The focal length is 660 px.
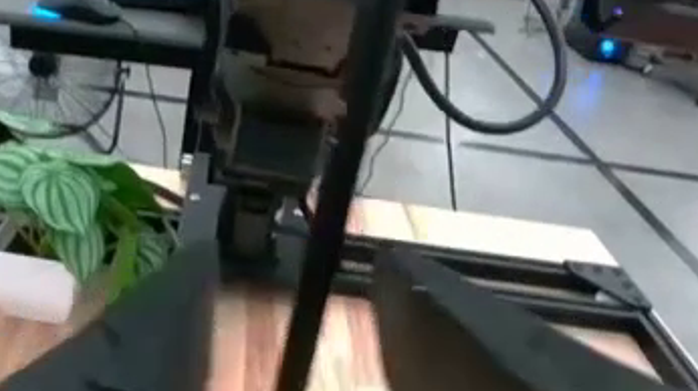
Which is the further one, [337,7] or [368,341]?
[368,341]

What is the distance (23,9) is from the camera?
0.895 m

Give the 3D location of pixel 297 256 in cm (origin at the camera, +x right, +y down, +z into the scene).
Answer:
(-4.9, 5.6, 60.7)

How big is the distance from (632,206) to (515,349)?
3.323 meters

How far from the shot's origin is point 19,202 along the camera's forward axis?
0.410 metres

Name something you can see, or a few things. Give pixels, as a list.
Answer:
- thin dark-handled paintbrush (339, 152)

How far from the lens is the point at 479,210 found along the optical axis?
2.836 meters

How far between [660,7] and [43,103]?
2401 millimetres

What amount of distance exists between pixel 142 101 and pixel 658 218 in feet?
7.473

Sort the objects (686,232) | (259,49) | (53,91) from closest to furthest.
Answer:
(259,49) → (53,91) → (686,232)

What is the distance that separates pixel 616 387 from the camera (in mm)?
66

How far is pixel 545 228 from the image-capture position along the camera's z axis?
80.6 centimetres

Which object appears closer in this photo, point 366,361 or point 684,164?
point 366,361

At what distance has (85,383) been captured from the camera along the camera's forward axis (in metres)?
0.059

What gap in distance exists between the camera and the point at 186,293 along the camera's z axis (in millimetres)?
82

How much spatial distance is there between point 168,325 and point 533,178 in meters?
3.253

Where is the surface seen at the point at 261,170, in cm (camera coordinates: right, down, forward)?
(-3.5, -1.0, 25.5)

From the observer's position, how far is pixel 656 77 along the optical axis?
206.49 inches
